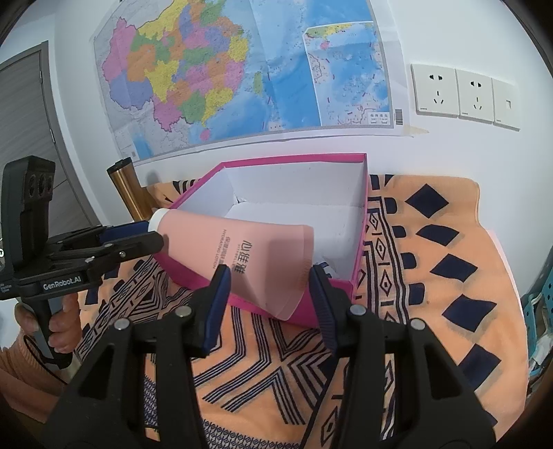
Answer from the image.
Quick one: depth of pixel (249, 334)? 0.227 m.
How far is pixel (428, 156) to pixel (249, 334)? 0.398 m.
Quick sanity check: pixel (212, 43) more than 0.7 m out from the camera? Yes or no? No.
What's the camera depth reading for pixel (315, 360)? 0.176 m.
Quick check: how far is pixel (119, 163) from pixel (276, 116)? 0.456 m.
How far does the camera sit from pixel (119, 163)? 0.485 m.
